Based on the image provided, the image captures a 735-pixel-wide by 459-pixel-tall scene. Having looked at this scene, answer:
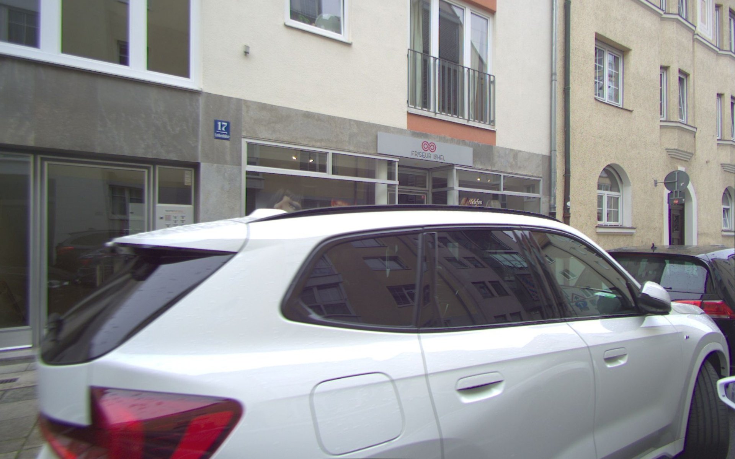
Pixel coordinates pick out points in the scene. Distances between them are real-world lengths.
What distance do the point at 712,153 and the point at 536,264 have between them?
17080mm

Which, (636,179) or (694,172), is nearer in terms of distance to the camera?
(636,179)

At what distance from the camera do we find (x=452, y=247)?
1.60 metres

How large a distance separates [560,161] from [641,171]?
3935mm

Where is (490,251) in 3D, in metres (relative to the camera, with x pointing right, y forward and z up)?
(0.54, 1.70, -0.09)

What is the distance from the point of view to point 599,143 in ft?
32.3

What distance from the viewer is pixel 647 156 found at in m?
11.2

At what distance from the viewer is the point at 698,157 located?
13.1 meters

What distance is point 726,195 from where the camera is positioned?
14896 mm

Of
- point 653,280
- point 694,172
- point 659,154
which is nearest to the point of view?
point 653,280

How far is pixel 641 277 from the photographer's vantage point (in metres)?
2.08

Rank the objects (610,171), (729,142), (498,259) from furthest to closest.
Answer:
(729,142) → (610,171) → (498,259)

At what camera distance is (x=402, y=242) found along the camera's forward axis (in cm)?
148

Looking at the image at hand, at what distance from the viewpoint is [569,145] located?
914 centimetres

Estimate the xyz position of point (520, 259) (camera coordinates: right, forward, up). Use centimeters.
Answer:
(66, 166, -12)

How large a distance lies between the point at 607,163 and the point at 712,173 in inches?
266

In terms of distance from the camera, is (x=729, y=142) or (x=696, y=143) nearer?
(x=696, y=143)

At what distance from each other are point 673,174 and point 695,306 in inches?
401

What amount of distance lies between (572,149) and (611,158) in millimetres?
1843

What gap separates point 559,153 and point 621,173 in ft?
9.70

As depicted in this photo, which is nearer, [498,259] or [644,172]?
[498,259]

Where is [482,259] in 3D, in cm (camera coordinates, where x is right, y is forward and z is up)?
(50, 168, -12)

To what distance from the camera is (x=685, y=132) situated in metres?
12.1
